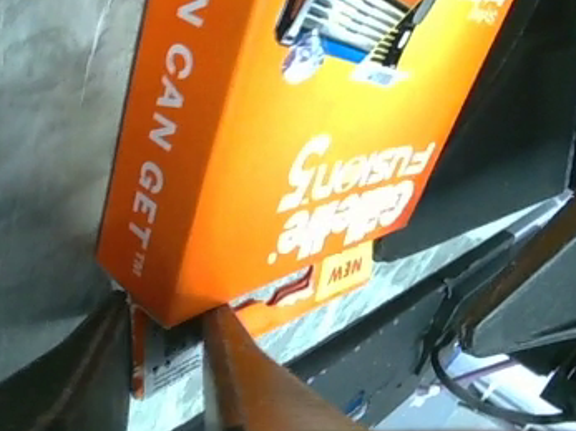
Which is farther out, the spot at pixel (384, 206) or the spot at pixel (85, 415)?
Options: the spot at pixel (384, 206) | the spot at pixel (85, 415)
the spot at pixel (384, 206)
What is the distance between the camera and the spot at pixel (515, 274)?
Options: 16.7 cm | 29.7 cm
16.7 cm
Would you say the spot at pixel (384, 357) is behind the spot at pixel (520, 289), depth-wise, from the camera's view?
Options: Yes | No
Yes
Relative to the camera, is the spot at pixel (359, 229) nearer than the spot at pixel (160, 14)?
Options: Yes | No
No
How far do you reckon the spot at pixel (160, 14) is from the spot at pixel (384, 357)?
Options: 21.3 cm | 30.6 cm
30.6 cm
